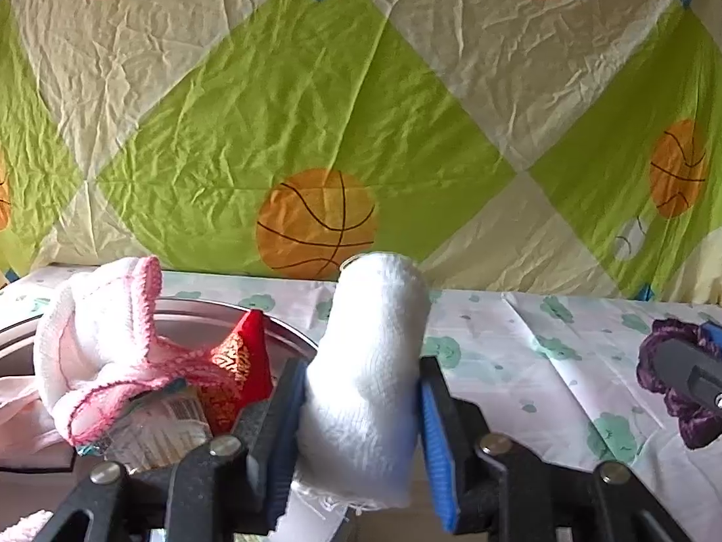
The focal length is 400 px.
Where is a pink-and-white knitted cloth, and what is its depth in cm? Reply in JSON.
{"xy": [103, 343], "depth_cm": 17.0}
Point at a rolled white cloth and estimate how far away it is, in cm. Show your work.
Location: (364, 377)
Opposite edges: (305, 371), (417, 386)
Size in the image = sqrt((417 - 305)**2 + (386 - 371)**2) = 113 px
Physical size ~ 3.2 cm
Depth = focal length * physical size / size in the image = 400 * 3.2 / 113 = 11.3 cm
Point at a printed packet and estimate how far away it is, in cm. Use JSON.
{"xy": [161, 423], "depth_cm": 15.4}
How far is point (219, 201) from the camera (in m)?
0.46
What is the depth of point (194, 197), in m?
0.46
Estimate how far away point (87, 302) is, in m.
0.18
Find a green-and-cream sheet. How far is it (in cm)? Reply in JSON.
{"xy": [345, 68], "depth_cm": 41.0}
